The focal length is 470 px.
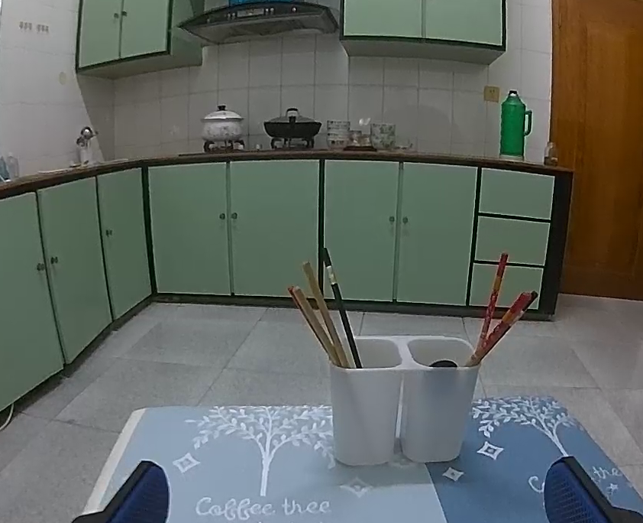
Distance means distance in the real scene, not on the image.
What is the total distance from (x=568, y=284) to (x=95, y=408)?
2680 millimetres

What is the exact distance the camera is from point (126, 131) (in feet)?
9.333

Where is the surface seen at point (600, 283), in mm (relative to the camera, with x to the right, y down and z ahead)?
(1784, 91, 2630)

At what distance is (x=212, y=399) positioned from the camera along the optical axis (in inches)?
60.45

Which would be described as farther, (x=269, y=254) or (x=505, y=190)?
(x=269, y=254)

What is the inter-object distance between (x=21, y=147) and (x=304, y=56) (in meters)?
1.641

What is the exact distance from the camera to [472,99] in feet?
8.195

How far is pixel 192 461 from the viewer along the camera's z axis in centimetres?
46.9

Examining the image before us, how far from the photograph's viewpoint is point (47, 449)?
1206 mm

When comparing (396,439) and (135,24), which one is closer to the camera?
(396,439)

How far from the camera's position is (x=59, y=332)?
1628 mm

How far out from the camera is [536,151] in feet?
7.388

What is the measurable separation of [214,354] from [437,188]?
123.8 cm

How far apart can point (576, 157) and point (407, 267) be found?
1.310m

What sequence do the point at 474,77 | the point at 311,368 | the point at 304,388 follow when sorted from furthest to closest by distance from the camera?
the point at 474,77, the point at 311,368, the point at 304,388

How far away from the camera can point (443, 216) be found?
2.156 meters

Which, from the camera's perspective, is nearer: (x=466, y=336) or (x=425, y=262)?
(x=466, y=336)

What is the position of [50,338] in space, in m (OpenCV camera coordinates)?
(-1.046, 0.258, 1.569)

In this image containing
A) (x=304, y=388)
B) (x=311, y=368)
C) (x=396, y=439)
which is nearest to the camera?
(x=396, y=439)

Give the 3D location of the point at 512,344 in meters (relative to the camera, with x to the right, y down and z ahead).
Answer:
(0.858, 0.358, 1.956)

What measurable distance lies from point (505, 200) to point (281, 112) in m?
1.387

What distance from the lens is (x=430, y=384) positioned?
1.422ft

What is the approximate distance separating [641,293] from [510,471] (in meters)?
2.884
